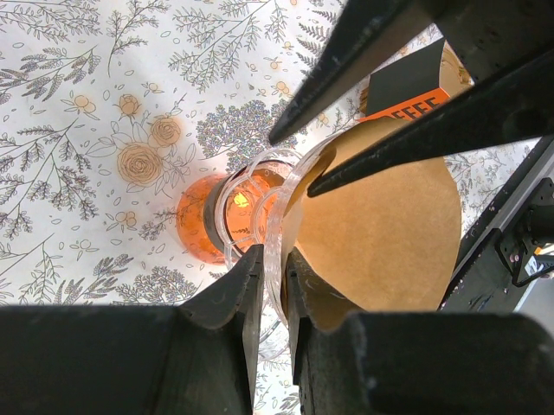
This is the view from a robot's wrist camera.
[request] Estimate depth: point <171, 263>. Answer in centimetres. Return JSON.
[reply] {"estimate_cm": 32.0}
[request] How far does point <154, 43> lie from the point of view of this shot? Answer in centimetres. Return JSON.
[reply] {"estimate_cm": 32.5}
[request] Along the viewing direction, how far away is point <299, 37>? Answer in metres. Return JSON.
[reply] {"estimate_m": 0.398}
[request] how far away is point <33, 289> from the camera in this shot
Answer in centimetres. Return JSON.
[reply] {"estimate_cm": 27.2}
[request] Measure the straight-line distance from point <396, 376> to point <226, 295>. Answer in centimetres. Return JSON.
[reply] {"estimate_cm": 6.4}
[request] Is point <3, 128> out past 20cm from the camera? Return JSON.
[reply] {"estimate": true}
